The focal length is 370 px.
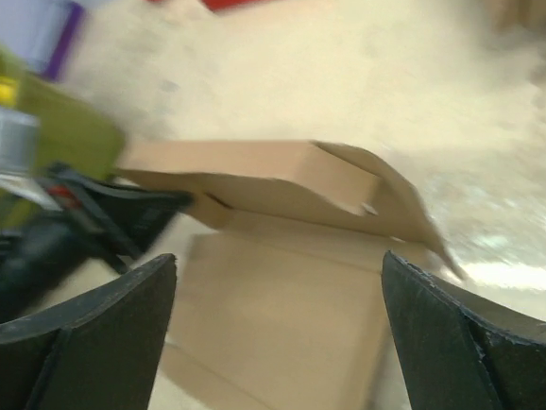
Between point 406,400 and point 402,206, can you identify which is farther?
point 406,400

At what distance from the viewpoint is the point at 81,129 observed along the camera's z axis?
0.48 meters

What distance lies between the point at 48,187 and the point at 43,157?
209 mm

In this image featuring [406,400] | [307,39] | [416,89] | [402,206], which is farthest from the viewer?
[307,39]

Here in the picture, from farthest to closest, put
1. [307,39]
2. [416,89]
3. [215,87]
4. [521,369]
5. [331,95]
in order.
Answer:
[215,87] > [307,39] > [331,95] > [416,89] > [521,369]

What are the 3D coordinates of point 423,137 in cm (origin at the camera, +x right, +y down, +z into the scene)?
(13.1, -5.8, 32.1)

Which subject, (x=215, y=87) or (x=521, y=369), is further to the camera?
(x=215, y=87)

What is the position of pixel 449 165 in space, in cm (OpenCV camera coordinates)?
(14.5, -3.2, 30.2)

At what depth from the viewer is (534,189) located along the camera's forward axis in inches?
10.43

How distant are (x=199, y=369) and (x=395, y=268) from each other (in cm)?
29.9

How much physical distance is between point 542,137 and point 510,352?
0.27 metres

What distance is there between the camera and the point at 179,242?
0.44m

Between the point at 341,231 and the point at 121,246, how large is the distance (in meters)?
0.19

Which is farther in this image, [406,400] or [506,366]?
[406,400]

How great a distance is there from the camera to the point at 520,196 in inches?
10.55

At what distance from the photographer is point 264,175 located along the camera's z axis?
0.20 m

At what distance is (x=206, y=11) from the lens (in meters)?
0.55

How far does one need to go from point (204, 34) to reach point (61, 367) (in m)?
0.54

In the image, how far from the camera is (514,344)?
0.06 m

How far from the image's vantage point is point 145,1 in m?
0.66

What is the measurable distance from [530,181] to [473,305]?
232mm

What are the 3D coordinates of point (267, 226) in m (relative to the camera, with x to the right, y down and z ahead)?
(-0.005, 0.021, 0.372)

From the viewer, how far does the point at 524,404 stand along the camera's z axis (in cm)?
6.1
